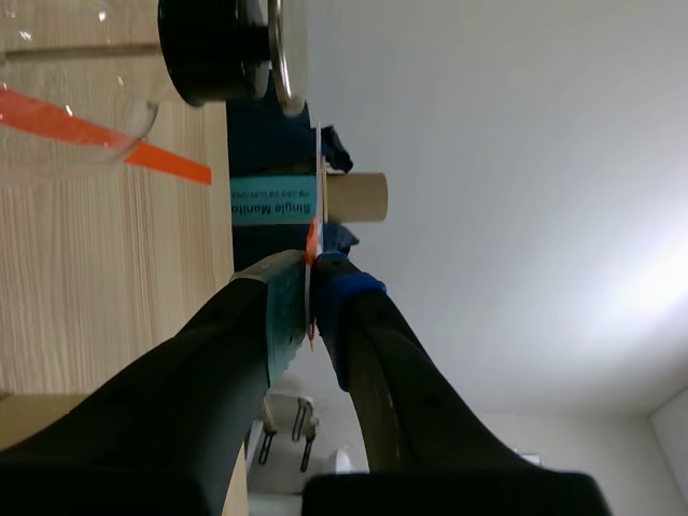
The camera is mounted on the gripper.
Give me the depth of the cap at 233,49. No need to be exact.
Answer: 5 inches
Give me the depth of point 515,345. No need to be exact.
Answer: 70 inches
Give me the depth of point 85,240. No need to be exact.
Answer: 10 inches
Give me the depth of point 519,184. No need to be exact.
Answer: 45 inches
